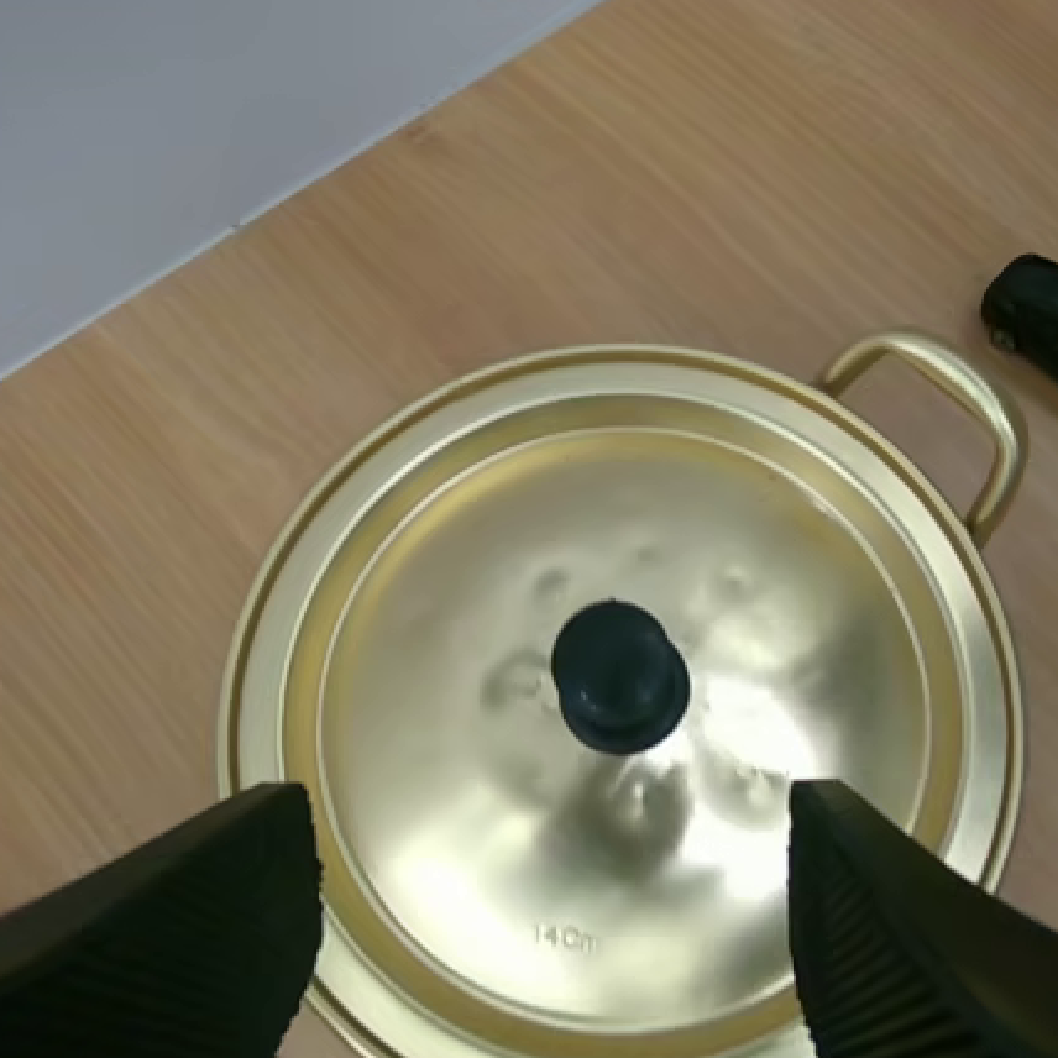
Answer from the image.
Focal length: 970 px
Determine the physical width of the black knob. [centimeters]
2.5 cm, roughly.
